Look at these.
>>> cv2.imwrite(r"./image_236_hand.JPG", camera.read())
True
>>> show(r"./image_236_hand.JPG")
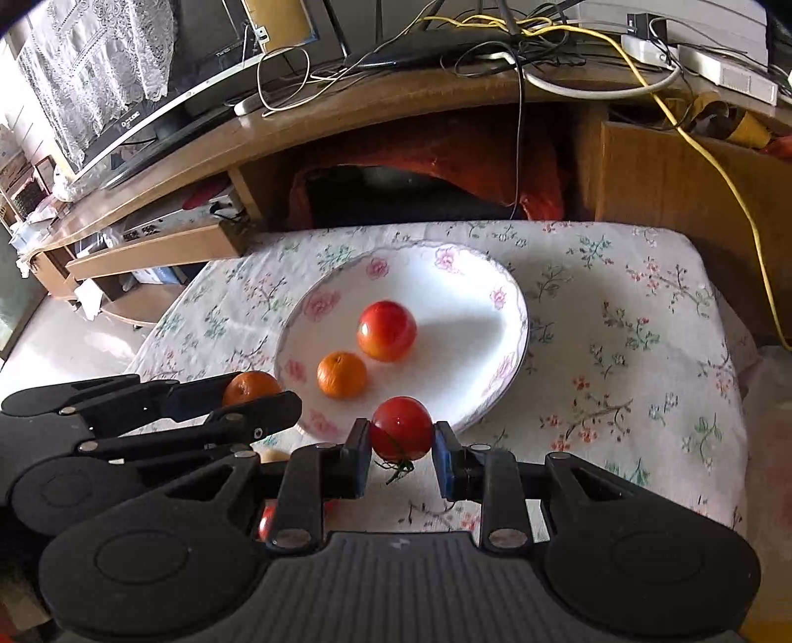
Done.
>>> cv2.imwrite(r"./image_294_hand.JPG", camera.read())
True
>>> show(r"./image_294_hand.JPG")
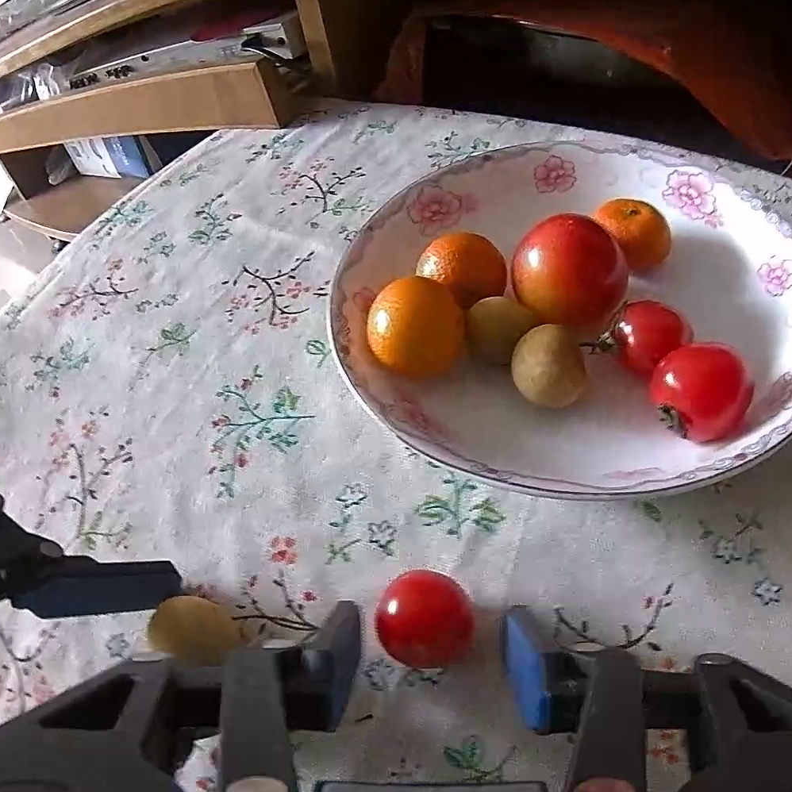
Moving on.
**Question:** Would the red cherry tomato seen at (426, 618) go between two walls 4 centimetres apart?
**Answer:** yes

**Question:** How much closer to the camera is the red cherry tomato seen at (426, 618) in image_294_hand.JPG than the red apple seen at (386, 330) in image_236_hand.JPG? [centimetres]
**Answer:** 10.8

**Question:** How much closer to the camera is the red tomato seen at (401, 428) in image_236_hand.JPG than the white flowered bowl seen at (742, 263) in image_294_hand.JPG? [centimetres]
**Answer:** 6.7

